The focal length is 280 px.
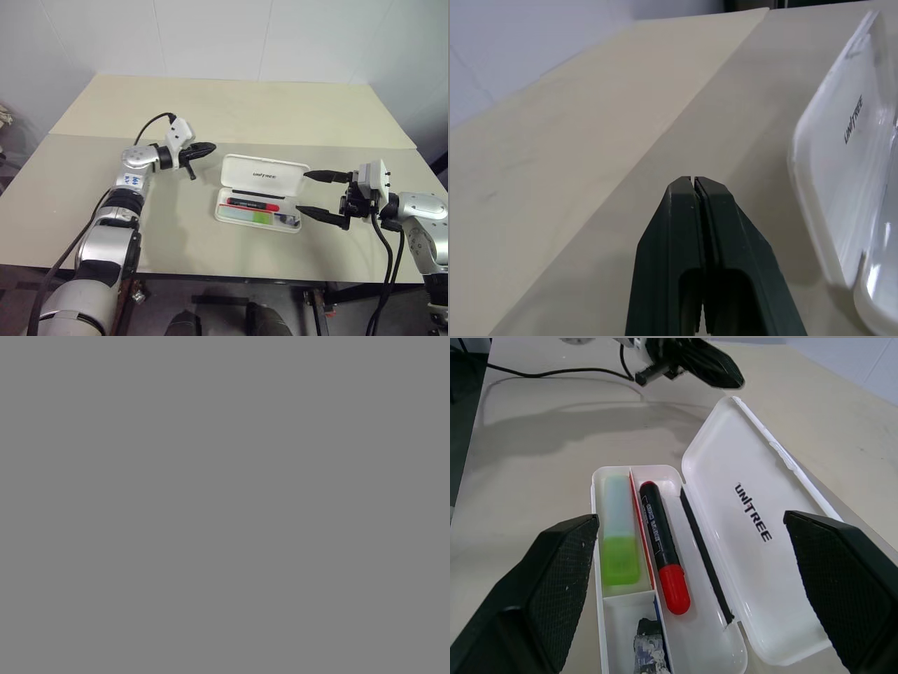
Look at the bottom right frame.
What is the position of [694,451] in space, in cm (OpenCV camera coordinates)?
(2.3, -5.1, 26.0)

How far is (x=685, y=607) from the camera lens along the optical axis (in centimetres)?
19.5

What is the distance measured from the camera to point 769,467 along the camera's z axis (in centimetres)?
19.3

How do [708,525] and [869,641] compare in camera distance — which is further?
[708,525]

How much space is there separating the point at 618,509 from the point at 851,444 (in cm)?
38.2

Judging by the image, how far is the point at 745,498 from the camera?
0.212 metres

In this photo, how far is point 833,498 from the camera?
327 millimetres

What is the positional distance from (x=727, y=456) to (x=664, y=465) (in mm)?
89

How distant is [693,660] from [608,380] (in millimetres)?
429

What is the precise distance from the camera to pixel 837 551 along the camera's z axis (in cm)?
7.1

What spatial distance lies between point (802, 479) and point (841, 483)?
22.6 cm

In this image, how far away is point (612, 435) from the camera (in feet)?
1.154

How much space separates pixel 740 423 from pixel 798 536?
14.5cm

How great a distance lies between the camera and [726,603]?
0.205 meters

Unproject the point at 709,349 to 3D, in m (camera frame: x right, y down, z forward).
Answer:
(0.039, -0.156, 0.274)

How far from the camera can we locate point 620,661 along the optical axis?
0.169m

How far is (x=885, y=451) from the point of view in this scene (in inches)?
16.64

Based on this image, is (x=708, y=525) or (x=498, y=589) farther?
(x=708, y=525)

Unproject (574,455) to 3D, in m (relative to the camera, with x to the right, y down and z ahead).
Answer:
(-0.110, -0.058, 0.314)

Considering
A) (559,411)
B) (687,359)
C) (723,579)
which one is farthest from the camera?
(559,411)

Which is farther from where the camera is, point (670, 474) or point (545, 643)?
point (670, 474)

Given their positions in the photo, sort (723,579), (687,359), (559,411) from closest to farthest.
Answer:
(723,579) < (687,359) < (559,411)

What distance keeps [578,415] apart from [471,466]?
0.487 feet
